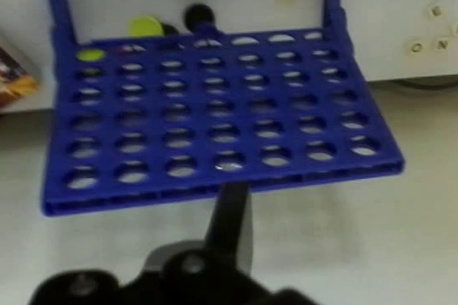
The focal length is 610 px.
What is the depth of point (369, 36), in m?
0.685
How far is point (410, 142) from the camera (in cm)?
71.4
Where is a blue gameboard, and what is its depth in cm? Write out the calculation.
Pixel: (200, 123)
Endpoints: (55, 97), (355, 61)
Size in pixels = sqrt((355 - 55)^2 + (97 - 61)^2) = 302 px
True size: about 24.3 cm
Depth = focal length * true size / size in pixels = 610 * 24.3 / 302 = 49.1 cm
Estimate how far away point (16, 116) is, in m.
0.703
